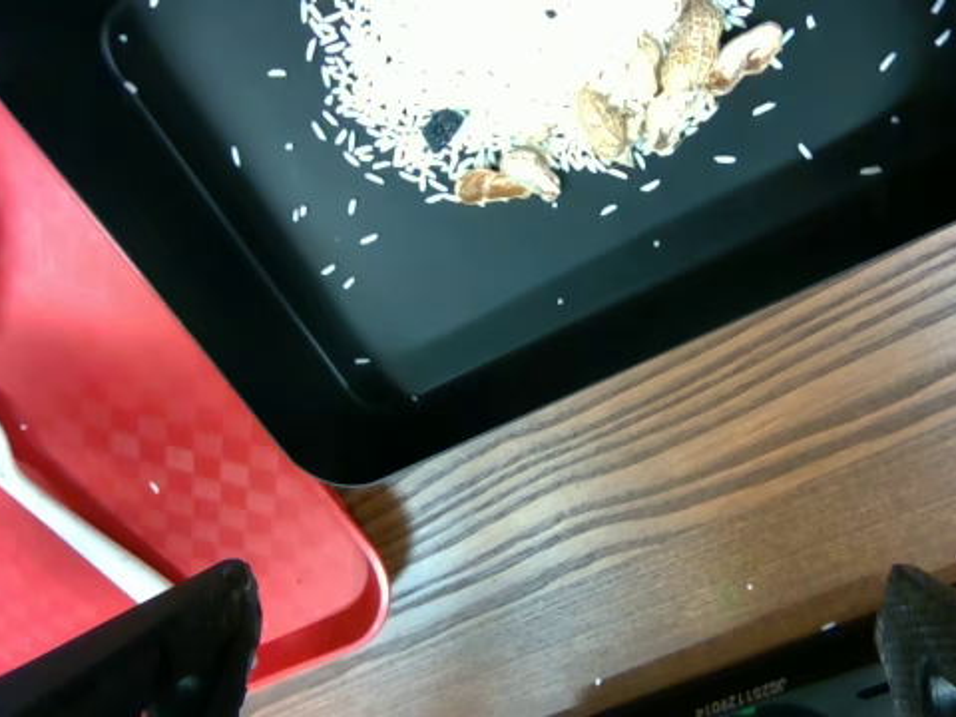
(1) does the red tray at 66,349 fall within 50 centimeters of gripper tips
Yes or no?
Solution: yes
(2) Does reaching the black tray at 518,297 mean moving the hand left or right? Tell me briefly.
Solution: Left, judging by the image.
(3) What's the remaining forward stroke to the black tray at 518,297? Tell me briefly.
Solution: Still 15.4 centimeters.
